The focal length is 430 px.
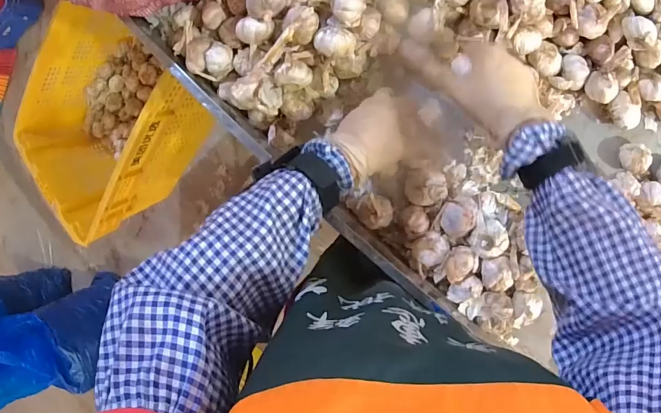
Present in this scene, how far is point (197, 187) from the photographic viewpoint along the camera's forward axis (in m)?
1.771

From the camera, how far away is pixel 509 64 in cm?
39.9

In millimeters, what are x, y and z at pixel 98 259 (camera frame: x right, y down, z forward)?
(-1456, 308, 2375)

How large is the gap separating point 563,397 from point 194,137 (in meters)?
1.061

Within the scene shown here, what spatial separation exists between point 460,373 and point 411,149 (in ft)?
1.047

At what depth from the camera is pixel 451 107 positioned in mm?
516

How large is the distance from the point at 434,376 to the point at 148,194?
3.453ft

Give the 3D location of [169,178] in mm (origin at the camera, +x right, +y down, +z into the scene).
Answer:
(-473, -80, 1196)

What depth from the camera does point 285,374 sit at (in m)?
0.245

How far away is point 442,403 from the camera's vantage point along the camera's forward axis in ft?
0.724

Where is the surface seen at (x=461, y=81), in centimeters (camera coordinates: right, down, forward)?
(13.2, -13.1, 41.8)

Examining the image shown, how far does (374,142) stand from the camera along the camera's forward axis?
432 mm

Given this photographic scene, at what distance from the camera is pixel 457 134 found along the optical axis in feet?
1.749

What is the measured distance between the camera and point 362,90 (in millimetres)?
551

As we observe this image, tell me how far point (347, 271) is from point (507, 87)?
28.2 centimetres

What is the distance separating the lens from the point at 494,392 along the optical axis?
0.749 ft
